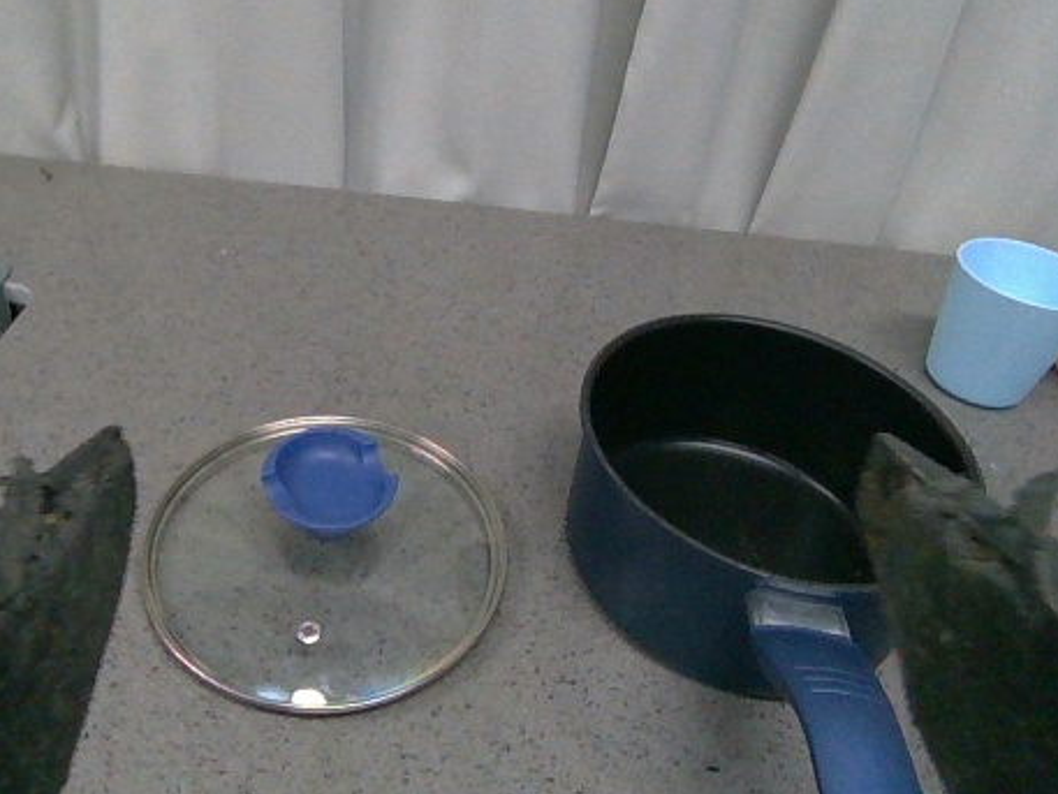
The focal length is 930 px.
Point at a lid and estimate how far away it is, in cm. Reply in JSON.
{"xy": [299, 612], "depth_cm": 40.7}
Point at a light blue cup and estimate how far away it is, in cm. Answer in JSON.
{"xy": [1019, 299], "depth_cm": 50.9}
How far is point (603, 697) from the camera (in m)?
0.382
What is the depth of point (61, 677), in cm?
8.2
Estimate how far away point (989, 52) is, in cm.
63.5
